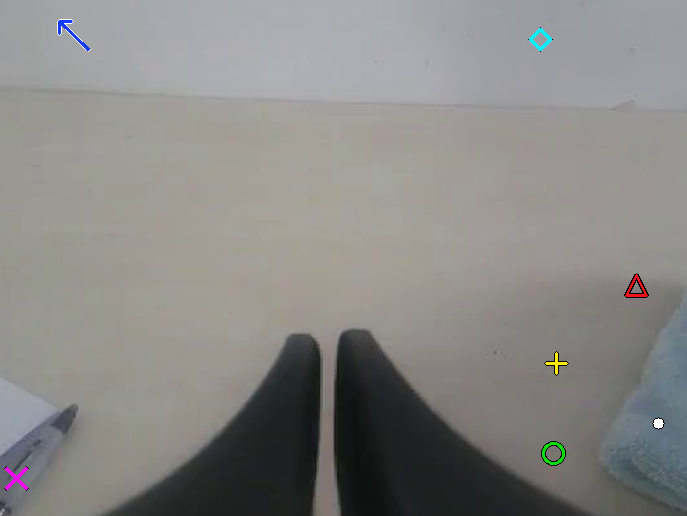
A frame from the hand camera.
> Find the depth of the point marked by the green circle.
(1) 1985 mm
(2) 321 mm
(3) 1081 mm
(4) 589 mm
2
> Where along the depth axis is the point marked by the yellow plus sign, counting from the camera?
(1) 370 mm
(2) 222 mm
1
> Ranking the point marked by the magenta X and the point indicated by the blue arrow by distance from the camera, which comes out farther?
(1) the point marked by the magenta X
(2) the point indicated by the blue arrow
2
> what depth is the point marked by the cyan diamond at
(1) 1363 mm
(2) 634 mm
2
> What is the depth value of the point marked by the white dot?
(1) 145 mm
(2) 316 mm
2
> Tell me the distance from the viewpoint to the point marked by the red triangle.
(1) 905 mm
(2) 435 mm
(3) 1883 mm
2
